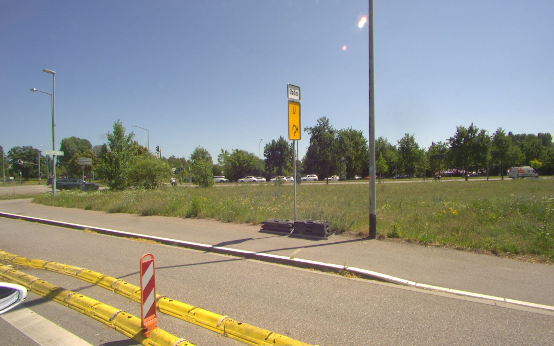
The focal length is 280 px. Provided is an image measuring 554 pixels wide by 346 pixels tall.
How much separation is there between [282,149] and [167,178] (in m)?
43.3

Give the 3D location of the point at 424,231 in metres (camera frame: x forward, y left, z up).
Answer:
(6.58, -3.41, -1.18)

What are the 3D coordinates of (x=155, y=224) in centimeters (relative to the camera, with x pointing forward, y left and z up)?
(872, 374, -138)

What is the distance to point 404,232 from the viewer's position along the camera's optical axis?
663cm

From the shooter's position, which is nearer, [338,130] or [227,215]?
[227,215]

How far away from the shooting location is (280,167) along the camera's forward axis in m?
71.9

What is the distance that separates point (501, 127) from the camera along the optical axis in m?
56.9

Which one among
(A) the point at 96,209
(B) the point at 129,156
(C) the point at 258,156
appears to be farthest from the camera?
(C) the point at 258,156

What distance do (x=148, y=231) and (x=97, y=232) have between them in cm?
193

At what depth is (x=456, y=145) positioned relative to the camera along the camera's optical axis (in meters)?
55.2

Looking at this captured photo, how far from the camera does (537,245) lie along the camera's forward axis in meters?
5.36

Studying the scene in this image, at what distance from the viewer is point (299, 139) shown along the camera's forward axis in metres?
7.17

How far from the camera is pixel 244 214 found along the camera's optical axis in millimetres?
8644

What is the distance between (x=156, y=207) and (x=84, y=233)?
285 cm

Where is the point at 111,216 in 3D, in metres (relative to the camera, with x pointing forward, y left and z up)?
(10.62, 6.23, -1.38)

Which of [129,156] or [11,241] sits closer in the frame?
[11,241]

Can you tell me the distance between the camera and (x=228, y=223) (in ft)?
28.3

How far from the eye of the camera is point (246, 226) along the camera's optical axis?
8037 millimetres

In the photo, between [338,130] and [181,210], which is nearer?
[181,210]

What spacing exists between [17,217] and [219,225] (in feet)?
31.7

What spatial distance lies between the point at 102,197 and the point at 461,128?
61.8m

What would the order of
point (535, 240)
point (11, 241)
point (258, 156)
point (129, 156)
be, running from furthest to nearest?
1. point (258, 156)
2. point (129, 156)
3. point (11, 241)
4. point (535, 240)

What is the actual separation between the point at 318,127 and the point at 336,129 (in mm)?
2907
